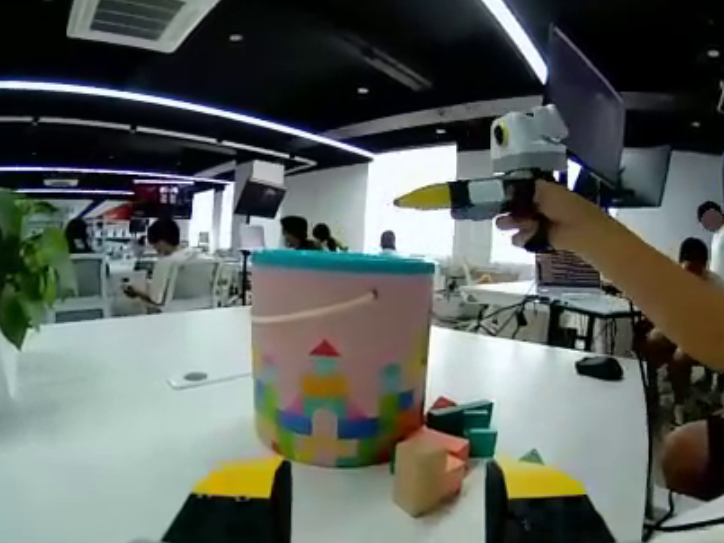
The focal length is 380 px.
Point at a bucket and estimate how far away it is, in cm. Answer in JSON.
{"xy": [340, 320], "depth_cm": 32.2}
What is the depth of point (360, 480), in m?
0.32
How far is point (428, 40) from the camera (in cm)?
285.0
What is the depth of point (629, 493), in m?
0.27
